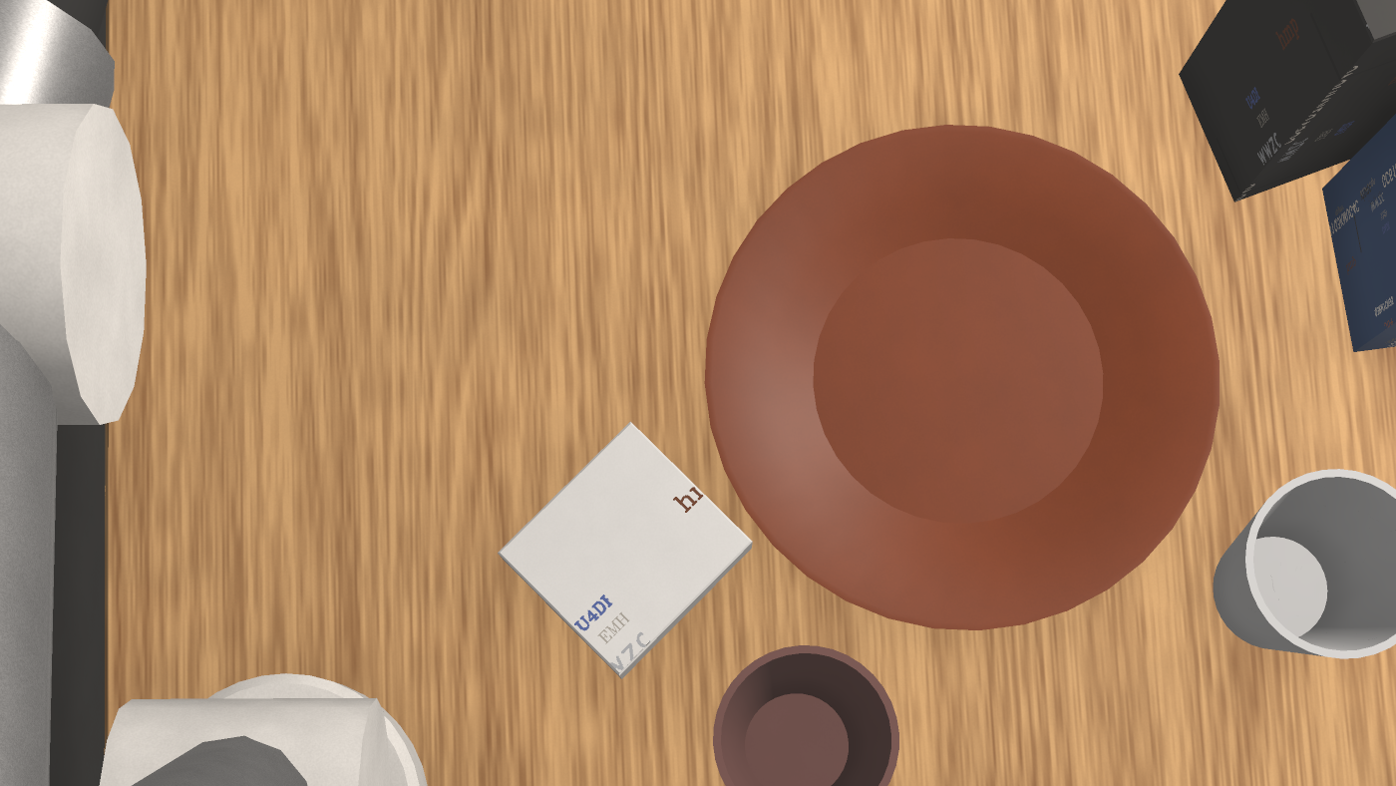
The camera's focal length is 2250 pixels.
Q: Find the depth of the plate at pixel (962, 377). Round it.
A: 38 inches
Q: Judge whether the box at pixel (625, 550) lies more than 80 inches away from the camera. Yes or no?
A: No
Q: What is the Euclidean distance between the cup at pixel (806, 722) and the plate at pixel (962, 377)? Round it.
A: 6 inches
